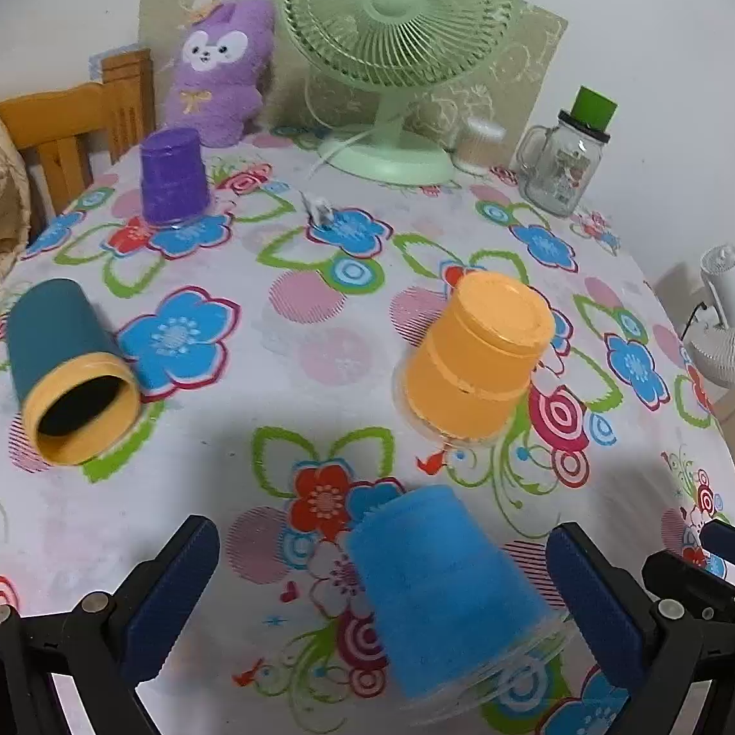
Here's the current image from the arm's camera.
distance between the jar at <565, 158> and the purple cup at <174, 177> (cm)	43.9
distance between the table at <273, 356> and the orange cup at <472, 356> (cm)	12.0
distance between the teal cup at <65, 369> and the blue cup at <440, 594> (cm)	18.1
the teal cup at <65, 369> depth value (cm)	13.6
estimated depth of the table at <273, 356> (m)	0.232
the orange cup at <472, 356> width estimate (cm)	6.1
